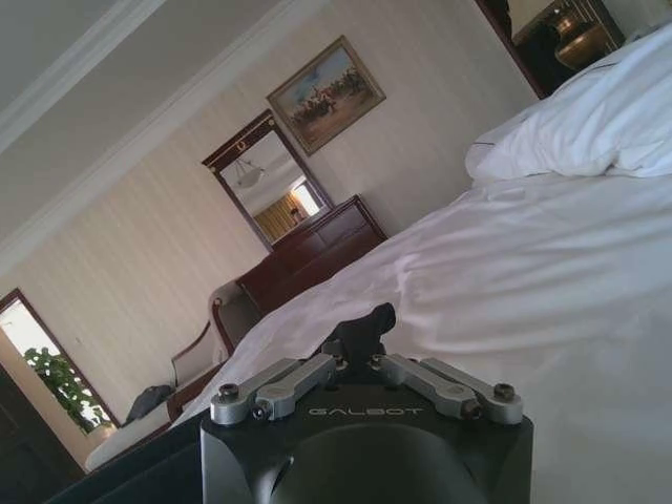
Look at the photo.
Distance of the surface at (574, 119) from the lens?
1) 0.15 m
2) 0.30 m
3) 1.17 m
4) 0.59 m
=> 4)
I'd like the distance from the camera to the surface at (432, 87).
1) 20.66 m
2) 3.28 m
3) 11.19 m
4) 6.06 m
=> 2)
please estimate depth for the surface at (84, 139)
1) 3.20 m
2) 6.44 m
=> 1)
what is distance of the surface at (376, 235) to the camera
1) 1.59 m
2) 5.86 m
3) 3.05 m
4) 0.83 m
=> 3)
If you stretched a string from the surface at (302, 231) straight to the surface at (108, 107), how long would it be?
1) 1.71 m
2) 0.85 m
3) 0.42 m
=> 1)
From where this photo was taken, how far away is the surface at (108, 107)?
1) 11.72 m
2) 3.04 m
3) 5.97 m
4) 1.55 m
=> 2)
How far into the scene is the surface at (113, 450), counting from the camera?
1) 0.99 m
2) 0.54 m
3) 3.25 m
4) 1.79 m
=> 3)
